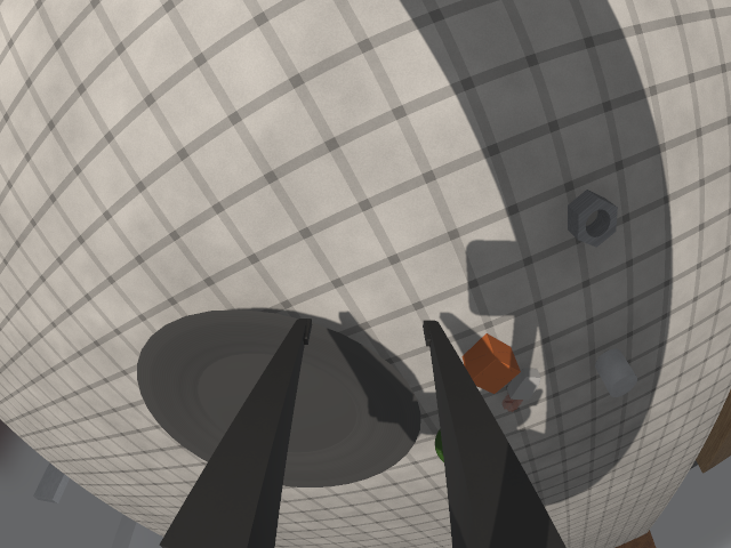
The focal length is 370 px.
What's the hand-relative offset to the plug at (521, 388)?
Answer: Right by 110 millimetres; down by 86 millimetres; forward by 29 millimetres.
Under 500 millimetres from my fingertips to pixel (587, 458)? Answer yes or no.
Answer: Yes.
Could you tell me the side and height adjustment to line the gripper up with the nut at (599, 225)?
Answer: Right by 130 millimetres; up by 40 millimetres.
